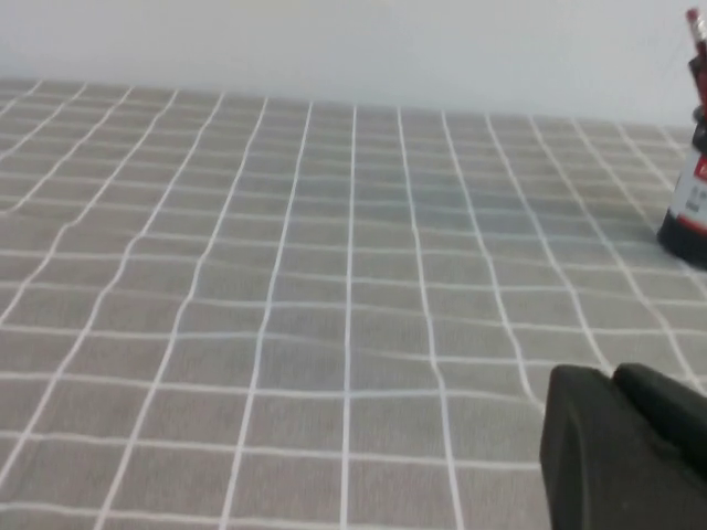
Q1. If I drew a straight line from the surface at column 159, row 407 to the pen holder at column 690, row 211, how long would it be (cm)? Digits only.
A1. 38.5

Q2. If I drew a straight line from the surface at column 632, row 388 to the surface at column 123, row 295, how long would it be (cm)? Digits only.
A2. 35.5

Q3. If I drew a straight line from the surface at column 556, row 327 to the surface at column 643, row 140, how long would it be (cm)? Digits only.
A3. 38.5

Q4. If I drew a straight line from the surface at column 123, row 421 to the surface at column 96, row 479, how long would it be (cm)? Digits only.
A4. 3.5

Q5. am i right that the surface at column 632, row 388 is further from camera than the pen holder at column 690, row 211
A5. No

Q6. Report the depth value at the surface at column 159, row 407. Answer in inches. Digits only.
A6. 13.0

